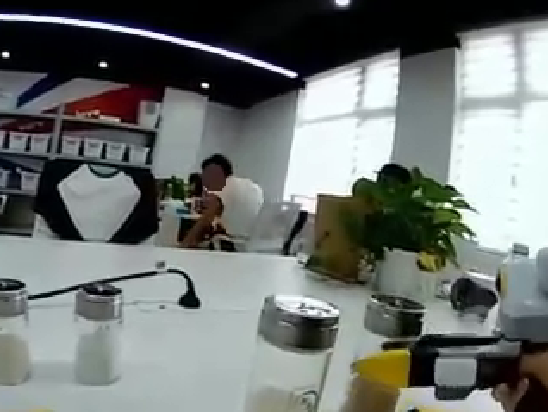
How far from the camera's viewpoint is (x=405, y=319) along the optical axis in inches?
10.48

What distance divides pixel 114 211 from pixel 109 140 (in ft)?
13.058

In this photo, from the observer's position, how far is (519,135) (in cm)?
209.6

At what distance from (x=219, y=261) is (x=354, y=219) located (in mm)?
408

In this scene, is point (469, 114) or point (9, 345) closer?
point (9, 345)

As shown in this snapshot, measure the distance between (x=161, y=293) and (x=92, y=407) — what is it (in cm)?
37.5

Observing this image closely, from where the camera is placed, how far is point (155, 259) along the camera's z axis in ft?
2.995

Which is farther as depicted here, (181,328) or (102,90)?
(102,90)

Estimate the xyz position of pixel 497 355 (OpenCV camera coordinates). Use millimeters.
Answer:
(160, 97, 203)

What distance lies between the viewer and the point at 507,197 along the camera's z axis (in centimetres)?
213.6

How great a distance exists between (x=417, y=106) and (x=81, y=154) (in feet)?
13.312

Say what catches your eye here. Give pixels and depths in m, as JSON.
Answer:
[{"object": "bottle", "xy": [371, 407], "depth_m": 0.269}]

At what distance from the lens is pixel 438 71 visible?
271.7 centimetres

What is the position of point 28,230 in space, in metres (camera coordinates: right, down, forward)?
(-3.131, 0.215, 3.877)

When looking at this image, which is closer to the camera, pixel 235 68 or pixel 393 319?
pixel 393 319

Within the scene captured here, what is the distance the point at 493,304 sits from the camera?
76.1 centimetres

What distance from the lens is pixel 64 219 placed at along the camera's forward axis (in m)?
1.099

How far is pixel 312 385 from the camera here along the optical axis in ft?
0.712
